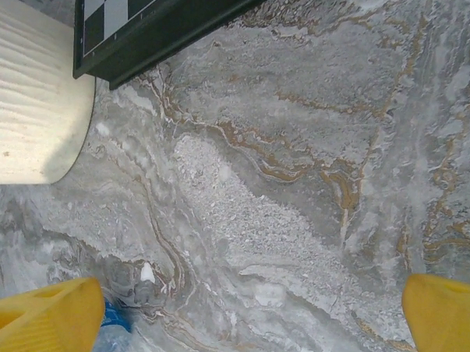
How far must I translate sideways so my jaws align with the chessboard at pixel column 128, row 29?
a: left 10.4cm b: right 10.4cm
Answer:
a
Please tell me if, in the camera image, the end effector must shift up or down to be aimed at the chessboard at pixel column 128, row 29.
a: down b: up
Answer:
b
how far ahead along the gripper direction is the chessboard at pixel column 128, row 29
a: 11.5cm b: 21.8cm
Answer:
b
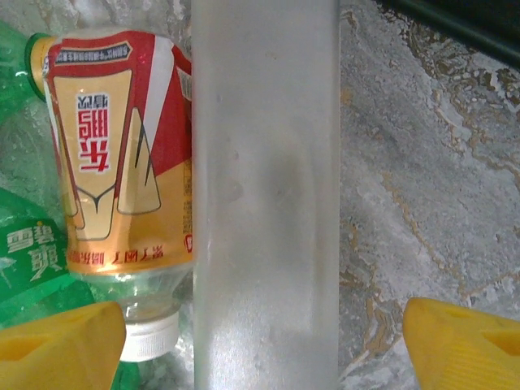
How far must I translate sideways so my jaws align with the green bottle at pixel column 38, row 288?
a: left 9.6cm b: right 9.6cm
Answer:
a
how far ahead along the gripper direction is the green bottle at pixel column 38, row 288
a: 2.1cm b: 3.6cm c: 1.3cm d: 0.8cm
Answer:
b
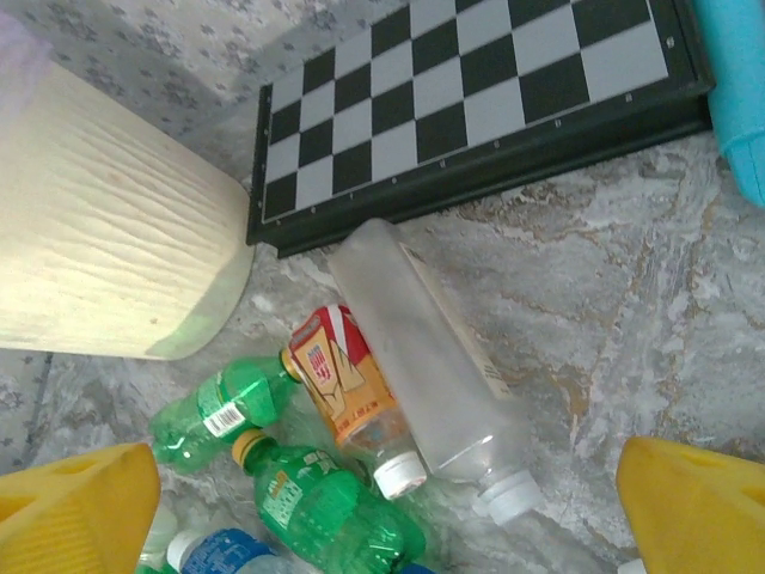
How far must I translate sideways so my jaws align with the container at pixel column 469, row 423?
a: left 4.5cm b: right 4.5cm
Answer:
b
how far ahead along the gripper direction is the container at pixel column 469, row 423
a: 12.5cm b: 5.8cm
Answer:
a
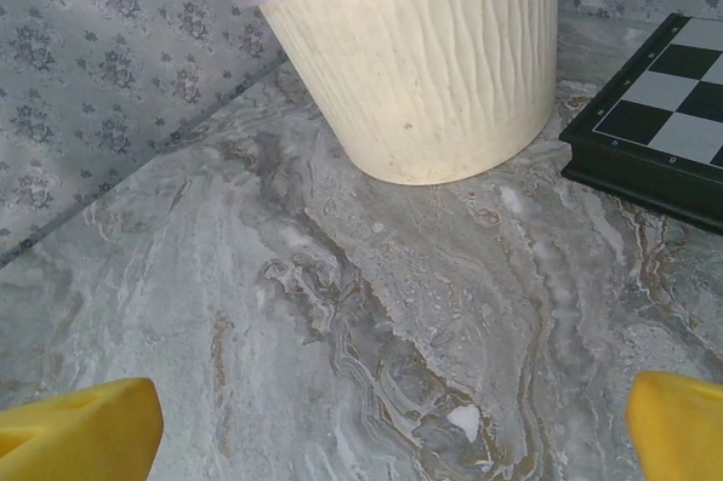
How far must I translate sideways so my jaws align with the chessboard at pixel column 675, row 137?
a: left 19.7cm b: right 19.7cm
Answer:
b
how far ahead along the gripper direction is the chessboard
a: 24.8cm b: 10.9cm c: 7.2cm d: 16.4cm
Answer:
a
